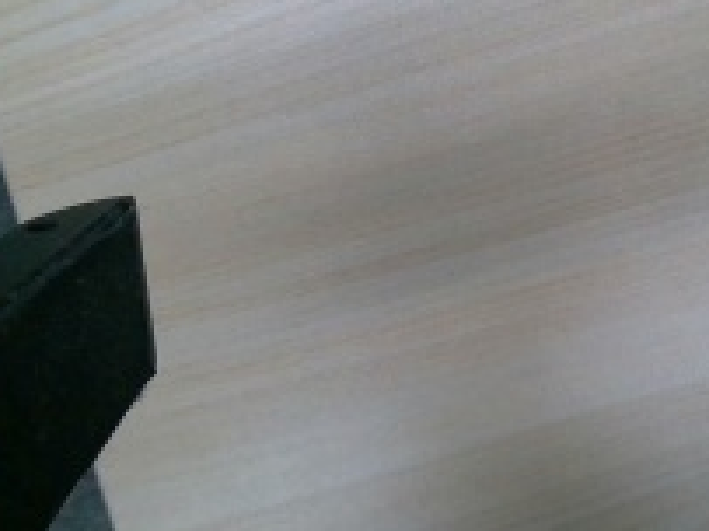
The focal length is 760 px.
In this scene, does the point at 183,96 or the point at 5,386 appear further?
the point at 183,96

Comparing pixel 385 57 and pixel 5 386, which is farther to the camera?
pixel 385 57

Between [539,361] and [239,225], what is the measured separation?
2.83 inches

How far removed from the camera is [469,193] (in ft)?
0.533

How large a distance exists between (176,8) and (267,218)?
0.162 ft

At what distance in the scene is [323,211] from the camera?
0.167m

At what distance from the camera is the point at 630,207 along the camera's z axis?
157 millimetres

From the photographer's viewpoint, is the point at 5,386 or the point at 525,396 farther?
the point at 525,396

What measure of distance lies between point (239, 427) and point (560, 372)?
0.235 feet

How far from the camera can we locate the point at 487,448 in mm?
166

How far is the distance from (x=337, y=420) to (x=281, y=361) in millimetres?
18

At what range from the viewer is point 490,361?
0.165 meters

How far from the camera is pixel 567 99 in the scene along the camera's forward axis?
0.157m

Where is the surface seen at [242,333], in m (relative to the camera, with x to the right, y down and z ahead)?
(-0.024, 0.015, 0.172)

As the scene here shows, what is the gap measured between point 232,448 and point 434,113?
0.086 m

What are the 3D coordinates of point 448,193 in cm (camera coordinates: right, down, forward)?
(2.1, -1.6, 16.3)

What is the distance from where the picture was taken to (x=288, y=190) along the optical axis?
0.168 m

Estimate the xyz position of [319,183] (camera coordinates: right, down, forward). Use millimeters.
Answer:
(-7, -18, 167)

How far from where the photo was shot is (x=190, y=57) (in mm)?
169

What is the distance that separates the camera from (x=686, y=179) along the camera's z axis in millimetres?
155

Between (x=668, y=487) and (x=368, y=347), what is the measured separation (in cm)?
7.3
